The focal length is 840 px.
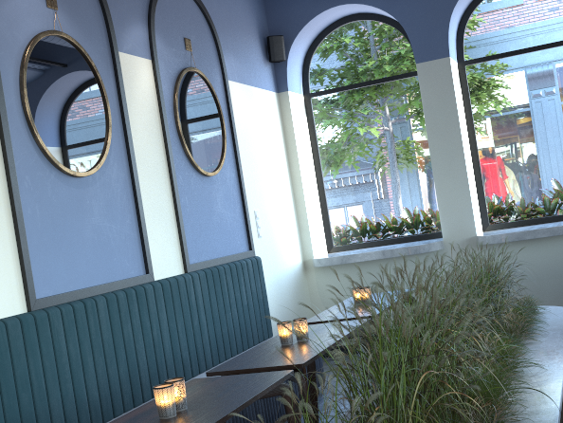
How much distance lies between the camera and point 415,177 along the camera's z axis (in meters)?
8.49

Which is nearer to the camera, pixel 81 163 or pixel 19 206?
pixel 19 206

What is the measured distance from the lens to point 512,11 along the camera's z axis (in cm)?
810

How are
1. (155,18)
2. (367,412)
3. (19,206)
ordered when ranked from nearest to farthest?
(367,412) < (19,206) < (155,18)

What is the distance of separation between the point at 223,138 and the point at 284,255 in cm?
150

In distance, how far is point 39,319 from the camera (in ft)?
14.0

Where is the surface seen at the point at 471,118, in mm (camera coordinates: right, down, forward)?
(1864, -915, 8251)

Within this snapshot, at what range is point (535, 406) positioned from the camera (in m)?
3.52

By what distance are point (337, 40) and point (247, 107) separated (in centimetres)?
164

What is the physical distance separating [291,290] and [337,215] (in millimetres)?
1206

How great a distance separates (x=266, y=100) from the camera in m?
8.08

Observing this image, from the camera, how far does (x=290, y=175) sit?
27.6 feet

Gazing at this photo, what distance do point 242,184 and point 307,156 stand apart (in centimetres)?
167

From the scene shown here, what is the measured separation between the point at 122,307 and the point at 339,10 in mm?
4502

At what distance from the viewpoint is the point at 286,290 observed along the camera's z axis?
25.7 ft

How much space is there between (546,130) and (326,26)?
96.3 inches

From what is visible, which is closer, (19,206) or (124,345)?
(19,206)

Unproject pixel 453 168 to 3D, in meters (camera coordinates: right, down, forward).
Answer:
(1.61, -0.40, 7.86)

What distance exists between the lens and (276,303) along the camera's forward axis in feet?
24.7

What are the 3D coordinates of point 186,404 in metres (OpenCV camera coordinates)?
(-0.36, 0.74, 3.20)

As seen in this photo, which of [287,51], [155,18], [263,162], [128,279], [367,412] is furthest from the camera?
[287,51]

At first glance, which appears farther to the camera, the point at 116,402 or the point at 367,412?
the point at 116,402

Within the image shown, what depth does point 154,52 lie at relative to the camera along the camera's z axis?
236 inches
